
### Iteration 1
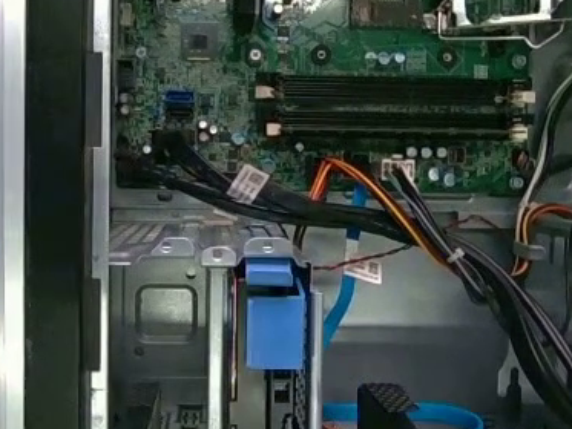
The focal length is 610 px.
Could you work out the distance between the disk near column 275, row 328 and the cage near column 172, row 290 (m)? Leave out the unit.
0.162
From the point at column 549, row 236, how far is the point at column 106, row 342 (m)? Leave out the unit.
0.258
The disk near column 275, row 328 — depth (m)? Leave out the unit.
0.223

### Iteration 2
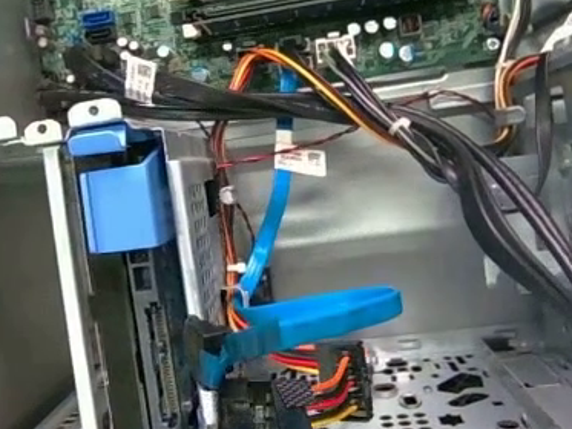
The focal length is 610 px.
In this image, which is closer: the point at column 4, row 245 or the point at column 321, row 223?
point at column 4, row 245
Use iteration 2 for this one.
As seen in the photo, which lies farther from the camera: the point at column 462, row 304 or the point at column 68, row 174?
point at column 462, row 304
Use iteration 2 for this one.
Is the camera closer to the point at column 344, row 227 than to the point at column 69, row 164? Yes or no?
No.
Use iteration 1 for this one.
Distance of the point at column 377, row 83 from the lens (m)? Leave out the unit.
0.356
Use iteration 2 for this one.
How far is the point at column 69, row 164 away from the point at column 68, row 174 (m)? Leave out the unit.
0.003
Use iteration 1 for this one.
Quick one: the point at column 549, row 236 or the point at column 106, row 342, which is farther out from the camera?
point at column 549, row 236
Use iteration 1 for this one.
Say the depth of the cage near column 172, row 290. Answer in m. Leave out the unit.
0.371
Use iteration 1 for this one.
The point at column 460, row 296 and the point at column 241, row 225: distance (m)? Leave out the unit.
0.167
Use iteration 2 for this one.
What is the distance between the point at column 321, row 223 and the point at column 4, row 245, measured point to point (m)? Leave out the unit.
0.166
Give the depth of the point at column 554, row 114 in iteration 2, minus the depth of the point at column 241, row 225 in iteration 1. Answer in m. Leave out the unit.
-0.045
